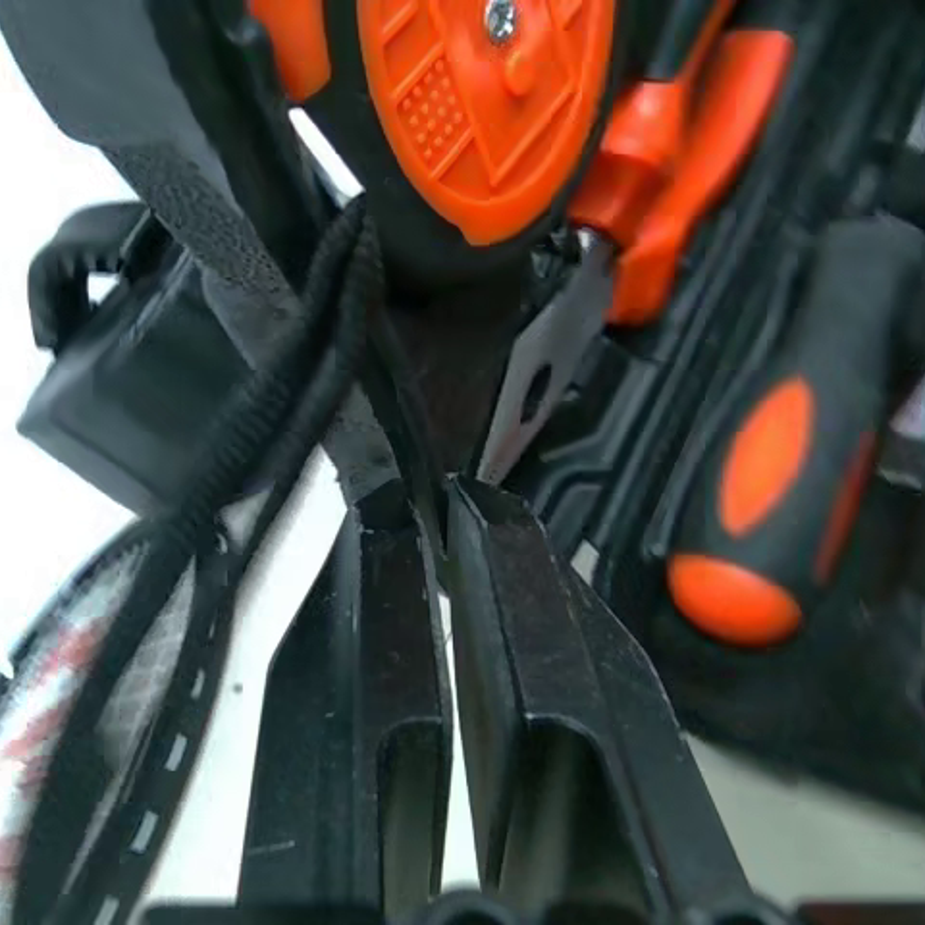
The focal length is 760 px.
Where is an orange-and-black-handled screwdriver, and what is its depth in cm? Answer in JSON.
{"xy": [771, 509], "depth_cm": 12.1}
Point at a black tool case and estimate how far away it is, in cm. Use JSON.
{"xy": [831, 704], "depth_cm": 10.5}
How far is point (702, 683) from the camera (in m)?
0.121
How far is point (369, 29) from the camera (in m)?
0.071
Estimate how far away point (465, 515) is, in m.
0.084
